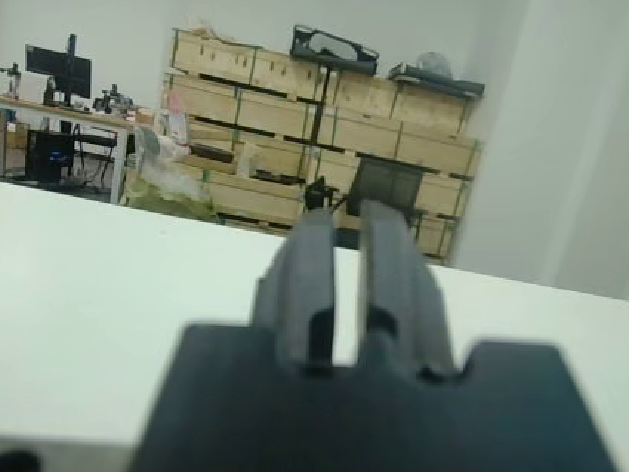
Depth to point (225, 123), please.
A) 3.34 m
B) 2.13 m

A

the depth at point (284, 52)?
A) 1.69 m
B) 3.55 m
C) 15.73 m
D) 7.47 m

B

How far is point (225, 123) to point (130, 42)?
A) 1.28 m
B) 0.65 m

A

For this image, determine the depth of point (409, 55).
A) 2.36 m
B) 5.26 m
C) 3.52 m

C

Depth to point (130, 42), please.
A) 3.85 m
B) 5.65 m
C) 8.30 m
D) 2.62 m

A

